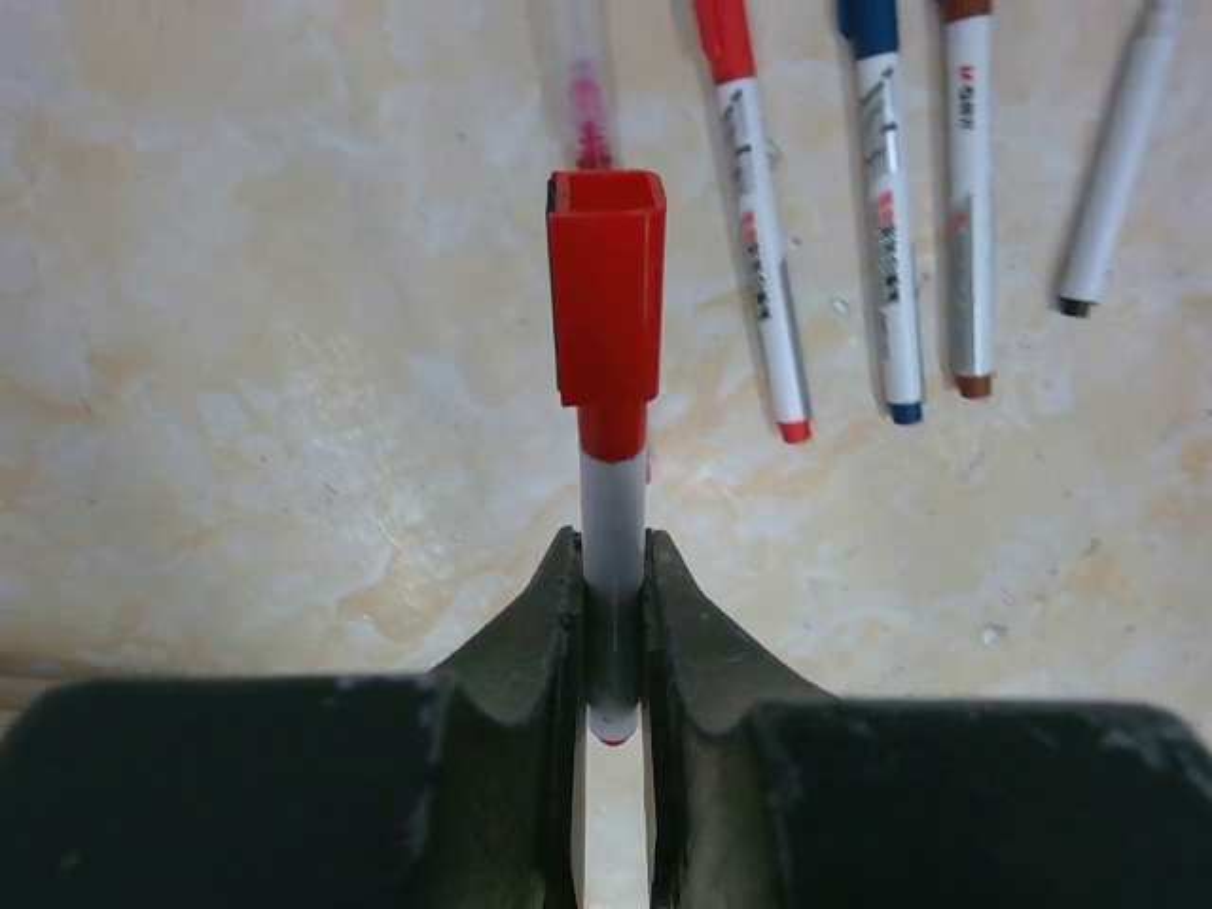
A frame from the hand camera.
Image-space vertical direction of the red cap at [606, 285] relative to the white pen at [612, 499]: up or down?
up

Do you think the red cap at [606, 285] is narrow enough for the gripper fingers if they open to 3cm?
yes

